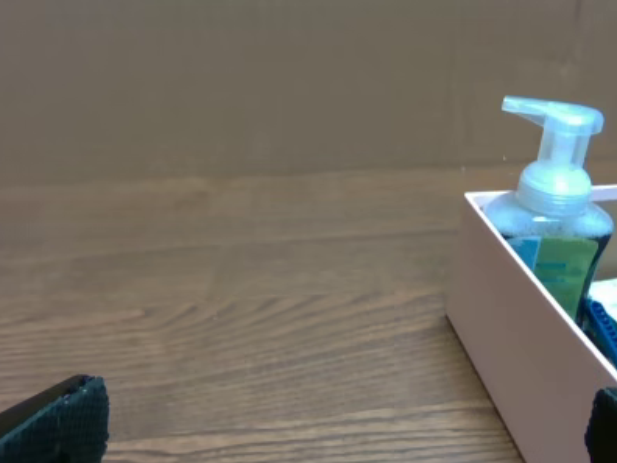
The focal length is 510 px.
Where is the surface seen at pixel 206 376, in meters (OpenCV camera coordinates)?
(-0.066, 0.095, 0.337)

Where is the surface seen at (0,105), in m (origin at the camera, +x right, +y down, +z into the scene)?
(-0.327, -0.135, 0.560)

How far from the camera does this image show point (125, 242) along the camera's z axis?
48.9cm

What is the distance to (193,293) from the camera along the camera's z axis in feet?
1.367

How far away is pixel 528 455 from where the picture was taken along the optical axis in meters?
0.265

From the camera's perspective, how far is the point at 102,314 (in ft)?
1.300

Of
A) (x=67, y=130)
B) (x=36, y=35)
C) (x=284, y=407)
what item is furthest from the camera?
(x=67, y=130)

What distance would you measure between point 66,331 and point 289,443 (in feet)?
0.639

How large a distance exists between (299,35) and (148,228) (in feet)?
0.846

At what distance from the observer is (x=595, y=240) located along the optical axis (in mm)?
299

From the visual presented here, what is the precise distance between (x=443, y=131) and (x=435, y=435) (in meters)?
0.415

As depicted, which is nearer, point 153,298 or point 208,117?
point 153,298

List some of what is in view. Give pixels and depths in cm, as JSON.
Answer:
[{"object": "cardboard wall", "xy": [236, 53], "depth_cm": 55.0}, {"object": "container", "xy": [530, 353], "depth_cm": 25.5}, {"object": "bottle", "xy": [555, 212], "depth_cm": 29.2}]

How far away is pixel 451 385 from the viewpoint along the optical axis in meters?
0.322

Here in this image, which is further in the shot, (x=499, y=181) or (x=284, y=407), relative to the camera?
(x=499, y=181)

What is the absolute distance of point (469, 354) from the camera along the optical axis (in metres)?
0.339

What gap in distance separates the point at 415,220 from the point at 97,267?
0.989 feet

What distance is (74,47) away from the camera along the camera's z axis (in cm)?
53.6
